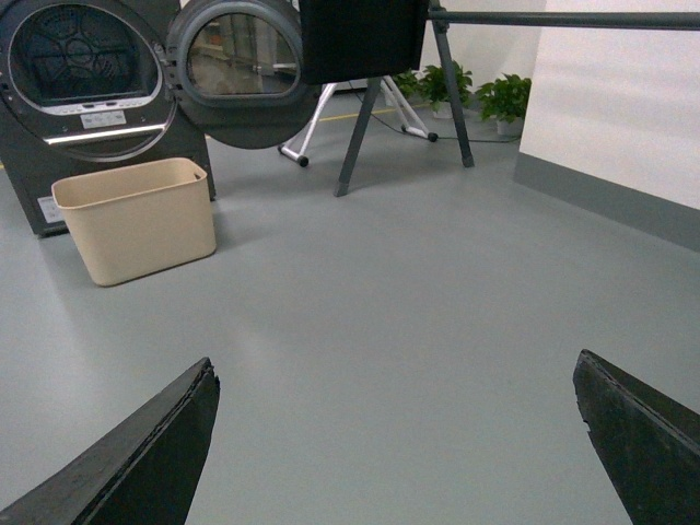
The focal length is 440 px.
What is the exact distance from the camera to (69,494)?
6.2cm

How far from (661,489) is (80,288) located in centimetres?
127.4

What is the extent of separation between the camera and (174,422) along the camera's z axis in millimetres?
79

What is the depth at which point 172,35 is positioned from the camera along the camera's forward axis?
1.250 meters

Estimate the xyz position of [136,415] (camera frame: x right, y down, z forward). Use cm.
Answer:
(-4.0, 2.7, 8.0)

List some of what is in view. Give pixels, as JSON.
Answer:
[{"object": "hamper", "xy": [138, 217]}]

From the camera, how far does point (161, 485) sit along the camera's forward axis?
0.250 feet

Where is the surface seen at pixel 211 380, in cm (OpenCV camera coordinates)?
(-3.1, 2.5, 9.7)

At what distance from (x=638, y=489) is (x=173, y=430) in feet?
0.285

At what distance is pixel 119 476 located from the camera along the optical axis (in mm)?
66

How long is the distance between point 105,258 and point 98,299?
0.105m

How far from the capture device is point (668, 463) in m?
0.074

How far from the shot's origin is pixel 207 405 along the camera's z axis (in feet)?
0.308

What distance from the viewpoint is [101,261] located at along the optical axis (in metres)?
1.097

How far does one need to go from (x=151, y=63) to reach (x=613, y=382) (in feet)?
5.078
